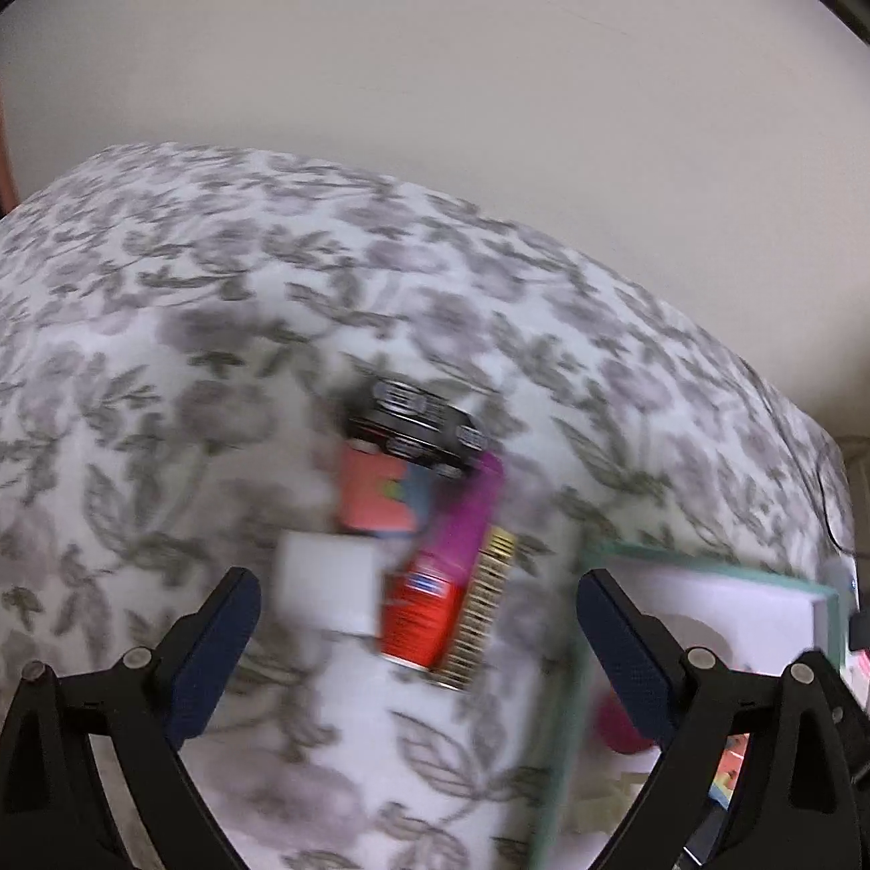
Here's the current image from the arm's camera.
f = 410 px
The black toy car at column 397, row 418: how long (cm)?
Roughly 7.3 centimeters.
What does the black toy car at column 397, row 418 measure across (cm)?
Roughly 3.4 centimeters.
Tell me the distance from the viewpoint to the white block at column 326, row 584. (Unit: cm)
Roughly 16.0 centimeters.
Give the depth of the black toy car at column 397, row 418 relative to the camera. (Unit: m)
Roughly 0.184 meters.
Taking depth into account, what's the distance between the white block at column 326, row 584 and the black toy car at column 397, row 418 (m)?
Roughly 0.079 meters.
